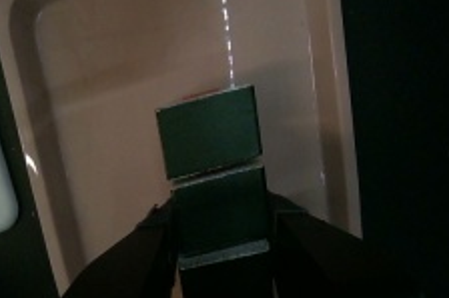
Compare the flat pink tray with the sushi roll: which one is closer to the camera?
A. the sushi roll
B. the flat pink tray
A
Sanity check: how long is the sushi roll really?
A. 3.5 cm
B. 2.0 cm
A
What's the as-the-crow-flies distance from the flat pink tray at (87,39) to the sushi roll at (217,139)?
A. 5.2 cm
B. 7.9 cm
B
